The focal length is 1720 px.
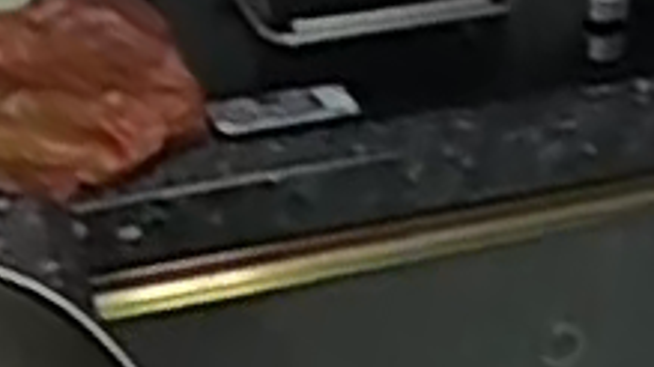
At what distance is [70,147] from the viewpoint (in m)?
1.115

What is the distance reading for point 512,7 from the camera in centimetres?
126.0

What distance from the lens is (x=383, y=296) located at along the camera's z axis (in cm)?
120.9

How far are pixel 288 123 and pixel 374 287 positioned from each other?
0.133 m

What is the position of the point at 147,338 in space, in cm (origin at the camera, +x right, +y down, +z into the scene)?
(-12.3, 10.7, 119.6)

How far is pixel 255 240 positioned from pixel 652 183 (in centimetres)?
28.2

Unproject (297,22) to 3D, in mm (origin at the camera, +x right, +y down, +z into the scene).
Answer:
(-22, -121, 1291)

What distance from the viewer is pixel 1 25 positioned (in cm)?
111.6

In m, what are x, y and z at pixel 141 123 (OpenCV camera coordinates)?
(-0.120, -0.039, 1.119)

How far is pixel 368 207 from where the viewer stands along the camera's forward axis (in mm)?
1146

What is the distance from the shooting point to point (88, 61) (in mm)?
1118

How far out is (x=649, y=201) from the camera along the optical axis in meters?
1.204

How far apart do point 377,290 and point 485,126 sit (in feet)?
0.480

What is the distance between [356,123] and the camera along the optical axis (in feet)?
3.809

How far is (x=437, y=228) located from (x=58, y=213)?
0.840 feet

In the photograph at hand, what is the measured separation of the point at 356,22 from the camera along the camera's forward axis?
1256mm

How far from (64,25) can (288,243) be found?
20.7cm

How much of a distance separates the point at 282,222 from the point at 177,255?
72mm
